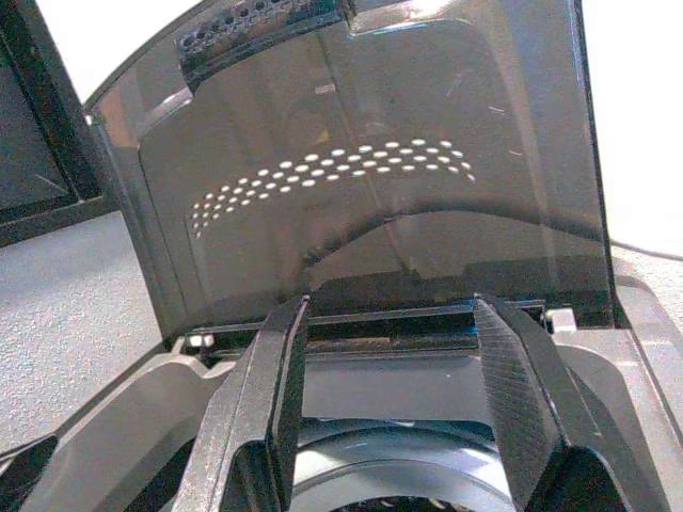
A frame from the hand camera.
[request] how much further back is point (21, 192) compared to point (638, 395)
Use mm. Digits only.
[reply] 289
